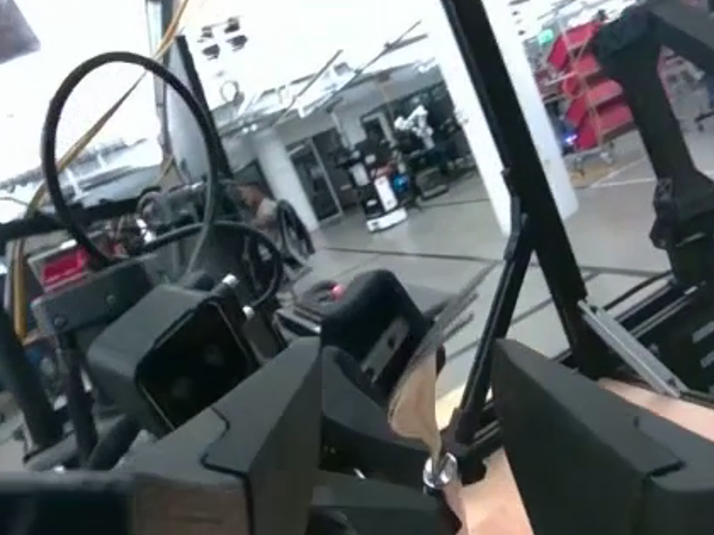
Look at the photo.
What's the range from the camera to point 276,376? 0.09 metres
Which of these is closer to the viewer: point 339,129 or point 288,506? point 288,506
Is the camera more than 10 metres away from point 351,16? no
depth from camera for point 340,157 5.35 metres
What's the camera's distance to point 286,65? 4.98 metres
